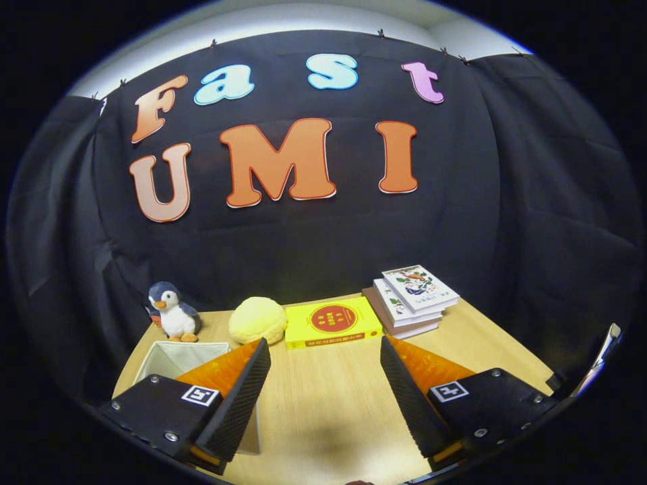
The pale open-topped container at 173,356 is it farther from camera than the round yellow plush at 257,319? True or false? False
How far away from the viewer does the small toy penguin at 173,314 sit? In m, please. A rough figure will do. Roughly 0.52 m from the viewpoint.
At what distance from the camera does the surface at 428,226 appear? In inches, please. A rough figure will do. The depth is 31 in.
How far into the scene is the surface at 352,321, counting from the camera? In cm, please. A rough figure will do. 57 cm or so.
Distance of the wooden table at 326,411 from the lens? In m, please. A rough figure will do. Depth: 0.31 m.
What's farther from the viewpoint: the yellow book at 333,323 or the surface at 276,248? The surface at 276,248 lies farther out.
